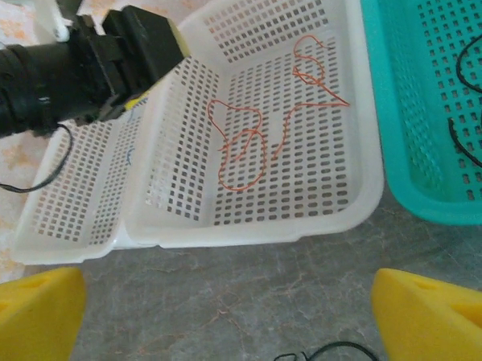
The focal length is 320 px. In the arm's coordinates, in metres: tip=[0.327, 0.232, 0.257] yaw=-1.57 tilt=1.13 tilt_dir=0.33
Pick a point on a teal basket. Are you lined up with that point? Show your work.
Teal basket: at (422, 18)
Going straight down, the gripper lands at: (395, 335)
Gap right in the picture ≈ 0.119 m
Gap up in the picture ≈ 0.320 m
Picture right, in the arm's axes = (cos(yaw), sin(yaw)) = (cos(-1.57), sin(-1.57)) = (0.001, -1.000)
Picture up, in the arm's axes = (-sin(yaw), cos(yaw)) = (1.000, 0.001)
Move = gap right × picture right + gap up × picture up = 0.119 × (0.001, -1.000) + 0.320 × (1.000, 0.001) = (0.320, -0.119) m
Target = tip + move = (0.327, 0.232) + (0.320, -0.119) = (0.647, 0.113) m
Length of the move = √(0.320² + (-0.119)²) = 0.341 m
Lined up (within 0.02 m)? 0.341 ≥ 0.02, so no
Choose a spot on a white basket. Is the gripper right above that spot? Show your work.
White basket: at (138, 186)
Going straight down, the gripper lands at: (395, 335)
Gap right in the picture ≈ -0.212 m
Gap up in the picture ≈ 0.156 m
Picture right, in the arm's axes = (cos(yaw), sin(yaw)) = (cos(-1.57), sin(-1.57)) = (0.001, -1.000)
Picture up, in the arm's axes = (-sin(yaw), cos(yaw)) = (1.000, 0.001)
Move = gap right × picture right + gap up × picture up = -0.212 × (0.001, -1.000) + 0.156 × (1.000, 0.001) = (0.156, 0.212) m
Target = tip + move = (0.327, 0.232) + (0.156, 0.212) = (0.483, 0.444) m
Length of the move = √(0.156² + 0.212²) = 0.263 m
Lined up (within 0.02 m)? 0.263 ≥ 0.02, so no
